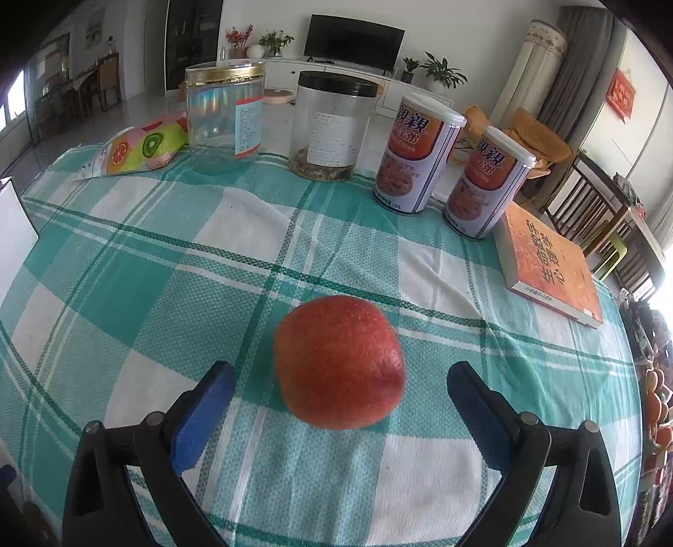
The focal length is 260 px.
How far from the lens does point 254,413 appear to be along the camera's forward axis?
13.0 centimetres

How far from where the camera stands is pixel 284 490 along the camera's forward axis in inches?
4.24

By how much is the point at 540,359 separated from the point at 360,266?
0.197m

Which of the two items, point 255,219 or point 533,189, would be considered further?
point 533,189

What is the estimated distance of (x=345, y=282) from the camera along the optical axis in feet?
0.640

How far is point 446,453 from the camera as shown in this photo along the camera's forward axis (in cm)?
13.3

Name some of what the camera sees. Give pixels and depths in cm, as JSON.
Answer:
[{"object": "fruit-print packet", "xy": [139, 147], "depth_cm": 21.2}, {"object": "orange book", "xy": [547, 265], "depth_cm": 23.7}]

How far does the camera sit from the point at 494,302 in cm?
21.6

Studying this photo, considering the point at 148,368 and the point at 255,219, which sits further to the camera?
the point at 255,219

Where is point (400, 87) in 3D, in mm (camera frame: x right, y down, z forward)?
(539, -1811, 1755)

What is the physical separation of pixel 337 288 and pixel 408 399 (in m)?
0.093

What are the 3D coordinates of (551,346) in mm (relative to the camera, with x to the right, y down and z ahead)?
(220, 60, 200)

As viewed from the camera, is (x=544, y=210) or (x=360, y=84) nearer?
(x=360, y=84)

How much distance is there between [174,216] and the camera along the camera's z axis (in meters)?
0.201

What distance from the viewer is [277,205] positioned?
231 mm

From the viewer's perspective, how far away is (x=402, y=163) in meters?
0.219

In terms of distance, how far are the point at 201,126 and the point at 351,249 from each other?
21.5 cm

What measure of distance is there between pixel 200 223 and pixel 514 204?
14.70 inches
